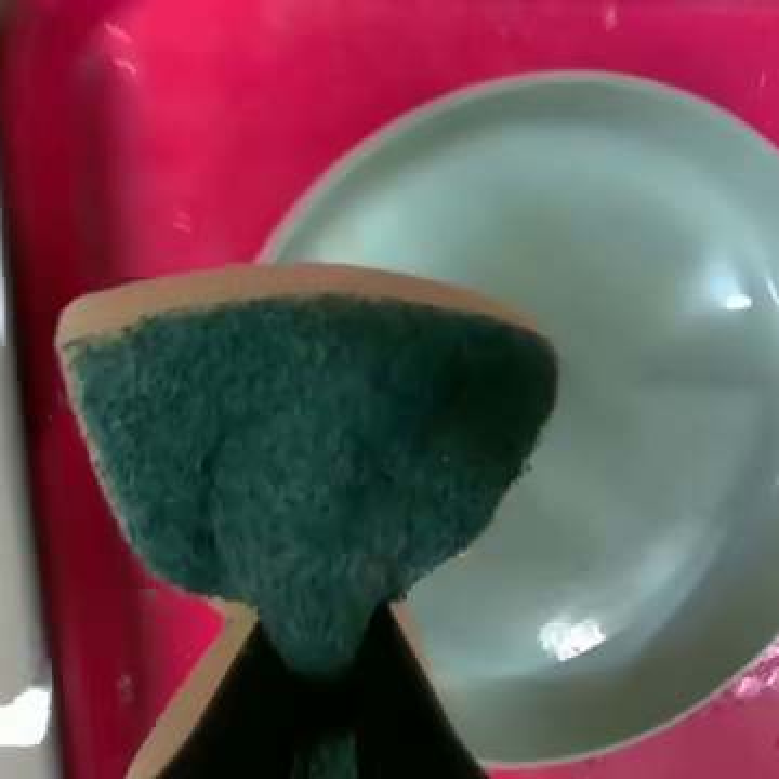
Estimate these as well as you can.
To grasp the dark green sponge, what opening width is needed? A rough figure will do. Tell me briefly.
Just about 5cm.
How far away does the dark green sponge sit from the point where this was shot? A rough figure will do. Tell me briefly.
Looks like 8cm.
